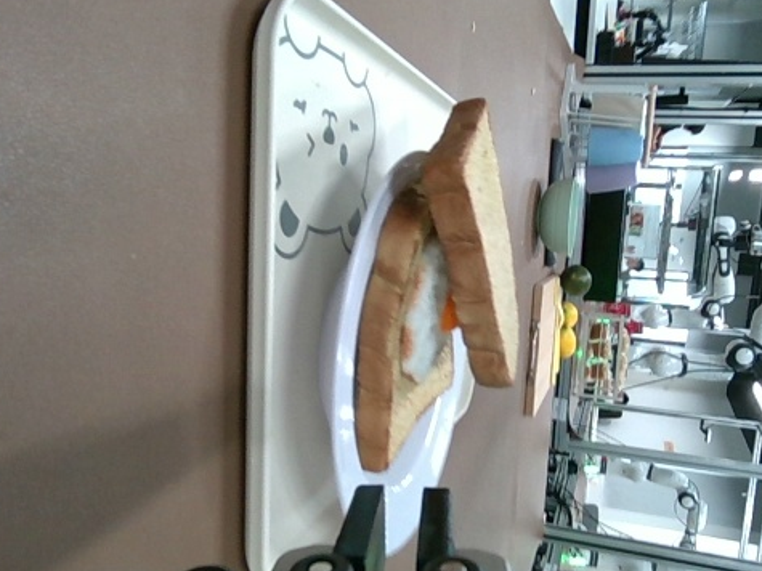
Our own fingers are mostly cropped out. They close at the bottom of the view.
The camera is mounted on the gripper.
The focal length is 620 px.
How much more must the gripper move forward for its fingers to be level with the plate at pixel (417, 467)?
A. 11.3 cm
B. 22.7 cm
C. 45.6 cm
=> B. 22.7 cm
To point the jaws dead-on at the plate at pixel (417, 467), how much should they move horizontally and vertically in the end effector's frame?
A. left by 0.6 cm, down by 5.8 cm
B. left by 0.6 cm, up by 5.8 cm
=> A. left by 0.6 cm, down by 5.8 cm
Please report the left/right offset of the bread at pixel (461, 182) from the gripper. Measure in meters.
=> Right by 0.018 m.
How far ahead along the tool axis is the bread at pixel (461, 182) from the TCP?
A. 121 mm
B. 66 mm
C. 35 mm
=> A. 121 mm
